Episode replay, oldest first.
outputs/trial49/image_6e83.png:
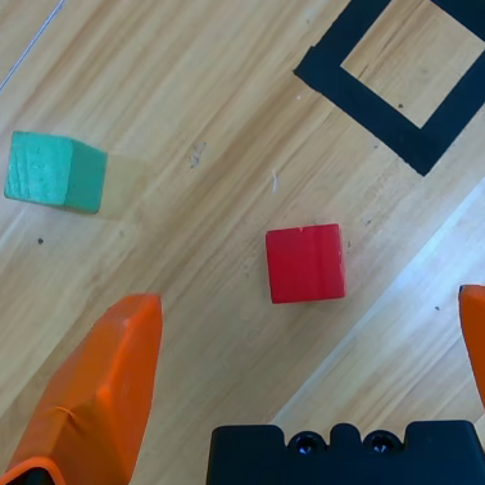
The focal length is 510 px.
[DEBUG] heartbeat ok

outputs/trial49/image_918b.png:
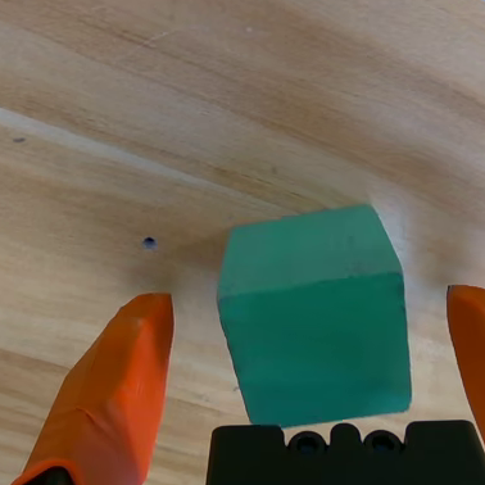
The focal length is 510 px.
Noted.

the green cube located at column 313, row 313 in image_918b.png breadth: 40 mm
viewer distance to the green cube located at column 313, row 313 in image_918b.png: 111 mm
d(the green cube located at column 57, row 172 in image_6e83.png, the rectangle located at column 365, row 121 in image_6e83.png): 184 mm
